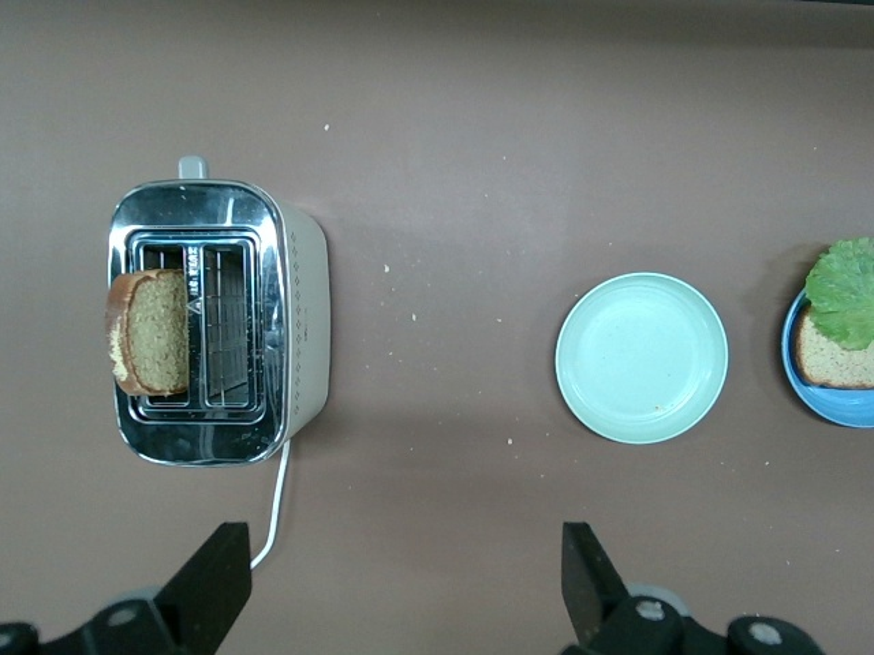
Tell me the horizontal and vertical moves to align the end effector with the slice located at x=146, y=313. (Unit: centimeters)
left: 22.8 centimetres / up: 5.5 centimetres

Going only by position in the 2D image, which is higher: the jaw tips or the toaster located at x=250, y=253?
the toaster located at x=250, y=253

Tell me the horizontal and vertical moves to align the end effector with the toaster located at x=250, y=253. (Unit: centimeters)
left: 15.0 centimetres / up: 10.5 centimetres

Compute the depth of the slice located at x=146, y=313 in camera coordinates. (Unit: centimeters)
42.5 centimetres

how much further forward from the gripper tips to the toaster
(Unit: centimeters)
28.9 centimetres

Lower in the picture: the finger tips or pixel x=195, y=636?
pixel x=195, y=636

